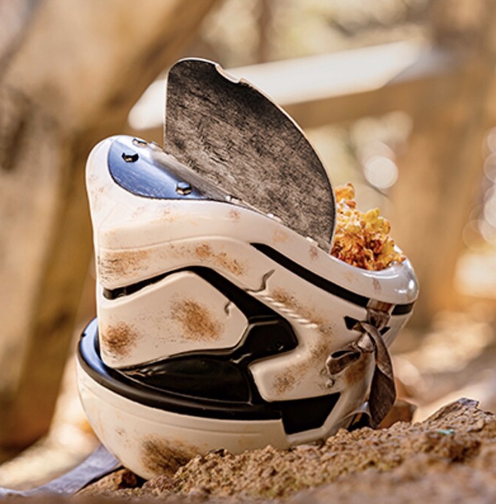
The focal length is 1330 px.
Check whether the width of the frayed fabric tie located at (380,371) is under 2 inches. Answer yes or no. Yes.
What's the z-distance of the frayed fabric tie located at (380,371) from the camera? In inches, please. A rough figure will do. 32 inches.
